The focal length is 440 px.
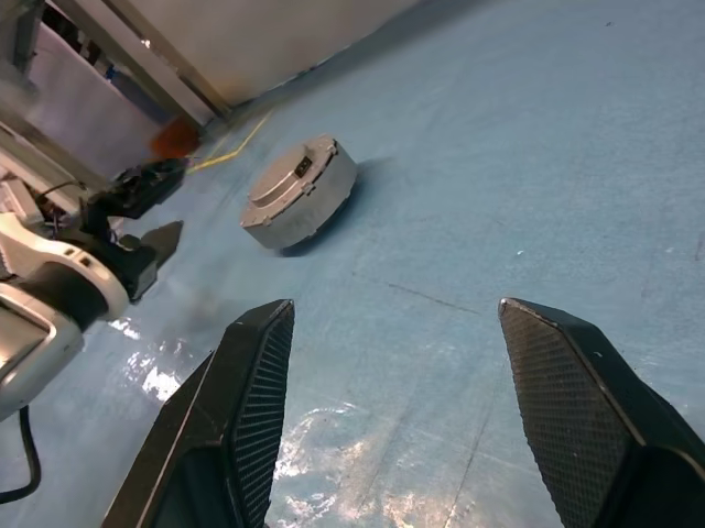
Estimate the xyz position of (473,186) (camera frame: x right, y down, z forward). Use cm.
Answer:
(7.6, -4.7, 26.2)

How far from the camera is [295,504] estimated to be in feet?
0.624

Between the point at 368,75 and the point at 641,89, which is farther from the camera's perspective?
the point at 368,75

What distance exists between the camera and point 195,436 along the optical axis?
0.200 feet

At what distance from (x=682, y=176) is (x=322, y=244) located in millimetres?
219

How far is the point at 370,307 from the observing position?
24.4 cm

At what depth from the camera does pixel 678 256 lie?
0.155 metres

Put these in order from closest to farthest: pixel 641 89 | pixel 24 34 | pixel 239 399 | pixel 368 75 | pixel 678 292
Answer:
pixel 239 399 → pixel 678 292 → pixel 641 89 → pixel 368 75 → pixel 24 34

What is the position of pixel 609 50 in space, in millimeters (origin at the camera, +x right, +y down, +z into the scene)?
(162, -132, 264)

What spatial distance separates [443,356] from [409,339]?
2.3 cm

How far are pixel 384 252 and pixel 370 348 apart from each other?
2.85 inches

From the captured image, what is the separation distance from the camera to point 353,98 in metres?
0.496

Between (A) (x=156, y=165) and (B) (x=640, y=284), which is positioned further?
(A) (x=156, y=165)

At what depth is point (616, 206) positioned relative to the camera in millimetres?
187

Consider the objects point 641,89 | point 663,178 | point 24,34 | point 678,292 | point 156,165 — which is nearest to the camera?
point 678,292

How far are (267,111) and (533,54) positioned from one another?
0.517m

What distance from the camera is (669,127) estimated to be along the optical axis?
19.8cm

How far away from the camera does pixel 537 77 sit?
0.295 m

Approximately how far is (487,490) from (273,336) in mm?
107

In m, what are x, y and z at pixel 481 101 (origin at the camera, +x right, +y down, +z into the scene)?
(0.100, -0.120, 0.319)

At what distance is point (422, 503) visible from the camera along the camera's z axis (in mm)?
156

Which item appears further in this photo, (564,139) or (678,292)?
(564,139)

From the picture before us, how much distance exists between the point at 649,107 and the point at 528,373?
0.197m
